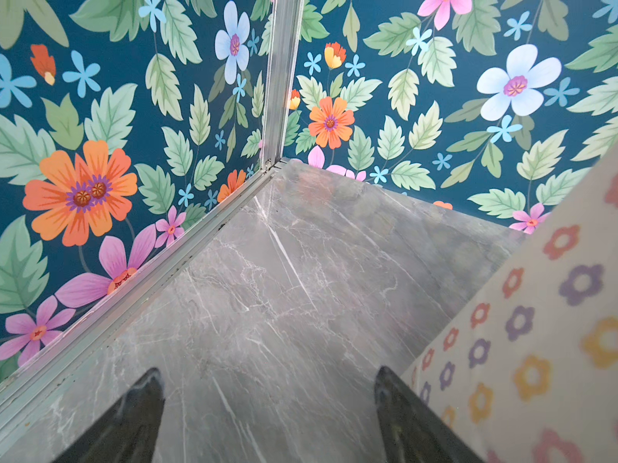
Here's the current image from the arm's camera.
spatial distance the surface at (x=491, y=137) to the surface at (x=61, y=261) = 0.592 m
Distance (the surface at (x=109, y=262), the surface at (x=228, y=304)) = 0.150 m
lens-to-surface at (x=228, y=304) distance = 0.246 m
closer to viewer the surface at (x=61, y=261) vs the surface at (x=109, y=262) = the surface at (x=61, y=261)
